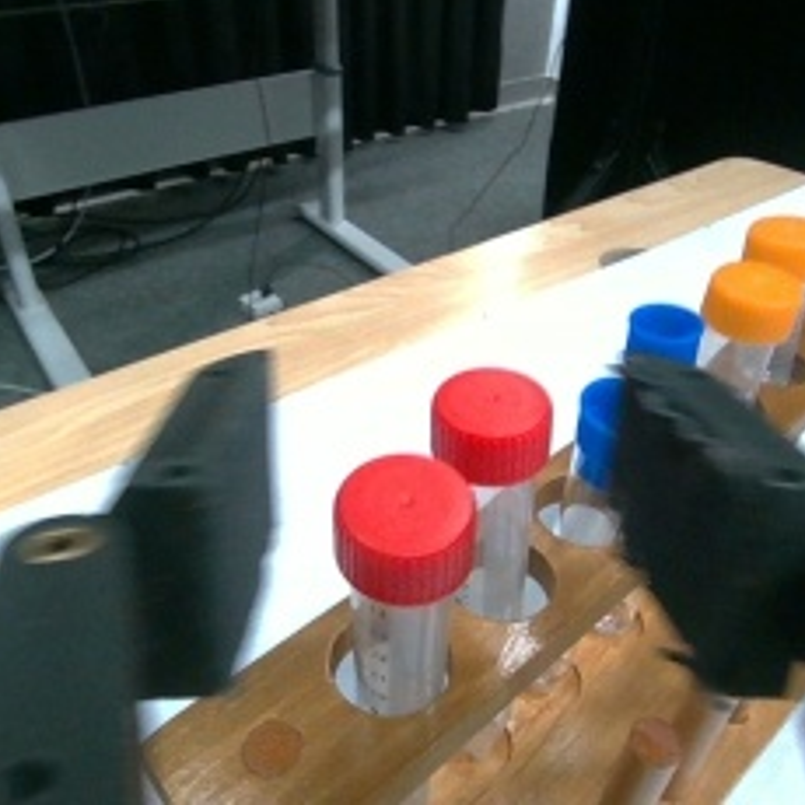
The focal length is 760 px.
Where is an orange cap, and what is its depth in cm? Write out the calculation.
Position in the image: (754, 295)
Edge pixels: (707, 287), (797, 317)
Size in the image = √((797 - 707)² + (317 - 287)²) = 95 px
Actual size ≈ 2.1 cm
Depth = focal length × actual size / size in the image = 760 × 2.1 / 95 = 16.8 cm
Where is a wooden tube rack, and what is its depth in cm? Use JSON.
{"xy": [274, 743], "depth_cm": 12.9}
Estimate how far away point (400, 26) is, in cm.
225.3
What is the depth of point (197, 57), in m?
1.898
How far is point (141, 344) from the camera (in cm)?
153.0
